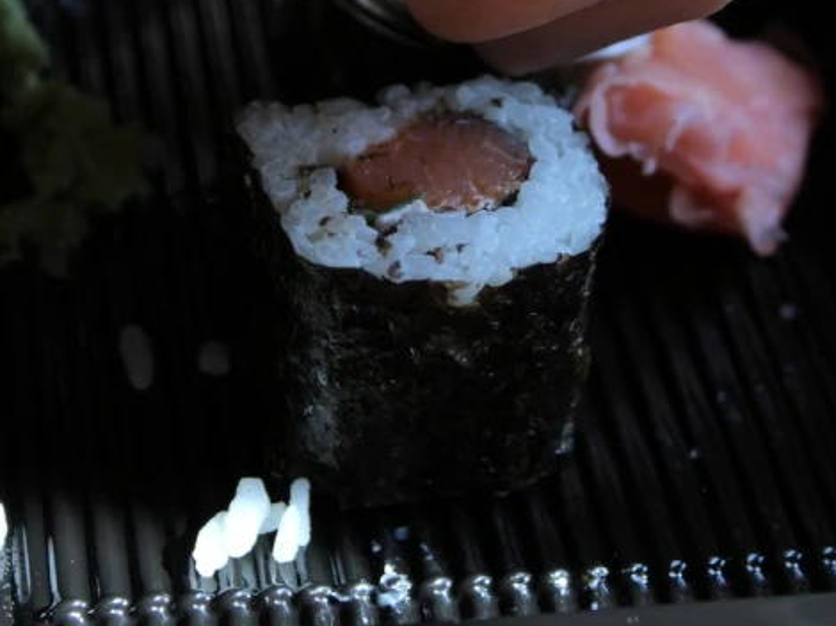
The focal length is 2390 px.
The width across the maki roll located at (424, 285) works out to 2.6 cm.
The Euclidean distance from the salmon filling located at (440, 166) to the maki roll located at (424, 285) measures 1.3 cm.
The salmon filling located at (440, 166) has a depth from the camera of 19.2 cm.
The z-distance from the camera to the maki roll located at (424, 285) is 18.2 cm.
